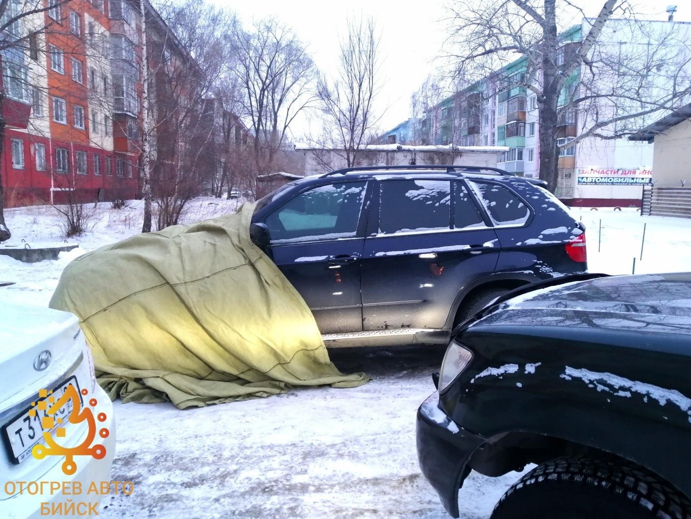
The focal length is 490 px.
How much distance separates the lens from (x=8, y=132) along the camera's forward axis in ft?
67.9

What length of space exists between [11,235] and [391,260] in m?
12.4

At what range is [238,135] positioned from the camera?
40.5 m

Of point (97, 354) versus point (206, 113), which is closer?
point (97, 354)

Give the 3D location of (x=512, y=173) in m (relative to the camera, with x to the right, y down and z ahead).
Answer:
(1.75, -0.90, 5.01)

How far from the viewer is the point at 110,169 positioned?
33252 mm

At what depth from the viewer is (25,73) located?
43.6 ft

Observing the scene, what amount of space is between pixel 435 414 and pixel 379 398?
2.00 m

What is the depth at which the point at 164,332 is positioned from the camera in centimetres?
405

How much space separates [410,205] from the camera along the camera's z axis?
14.8ft

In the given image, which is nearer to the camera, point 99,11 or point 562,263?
point 562,263

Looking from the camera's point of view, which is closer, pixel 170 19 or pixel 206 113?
pixel 170 19

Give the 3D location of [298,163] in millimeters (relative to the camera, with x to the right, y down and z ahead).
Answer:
(-4364, -9012, 45669)

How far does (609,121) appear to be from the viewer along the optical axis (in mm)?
15484

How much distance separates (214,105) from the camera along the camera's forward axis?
27312 mm

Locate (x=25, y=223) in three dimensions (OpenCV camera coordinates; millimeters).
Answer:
(-9446, -1070, 14830)

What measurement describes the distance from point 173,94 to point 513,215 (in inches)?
592

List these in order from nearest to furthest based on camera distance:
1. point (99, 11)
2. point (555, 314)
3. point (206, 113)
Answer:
point (555, 314)
point (99, 11)
point (206, 113)

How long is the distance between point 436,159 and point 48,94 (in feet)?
61.8

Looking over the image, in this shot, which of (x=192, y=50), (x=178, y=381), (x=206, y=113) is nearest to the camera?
(x=178, y=381)

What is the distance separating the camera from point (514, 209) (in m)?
4.53

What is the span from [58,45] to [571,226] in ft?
48.3

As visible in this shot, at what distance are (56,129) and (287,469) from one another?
94.4 ft
